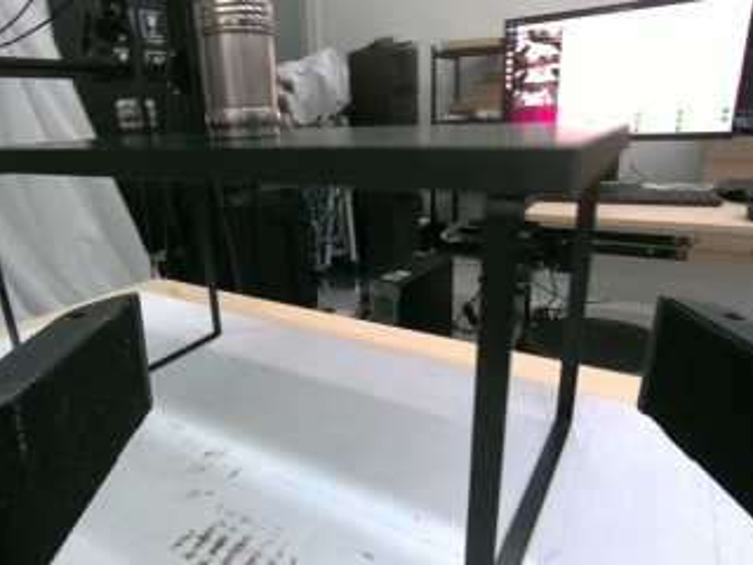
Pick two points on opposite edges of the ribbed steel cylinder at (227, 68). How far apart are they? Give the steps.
Actual size ≈ 3.8 cm
Edges: (203, 70), (274, 66)
Size in pixels = √((274 - 203)² + (70 - 66)²) = 71 px
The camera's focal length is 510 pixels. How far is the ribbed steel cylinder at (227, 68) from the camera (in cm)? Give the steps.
Distance = focal length × actual size / size in pixels = 510 × 3.8 / 71 = 27.3 cm
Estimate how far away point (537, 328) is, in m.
1.123
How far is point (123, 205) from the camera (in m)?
1.933
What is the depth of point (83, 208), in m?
1.846
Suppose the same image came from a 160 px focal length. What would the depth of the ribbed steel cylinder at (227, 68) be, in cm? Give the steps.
Distance = focal length × actual size / size in pixels = 160 × 3.8 / 71 = 8.6 cm
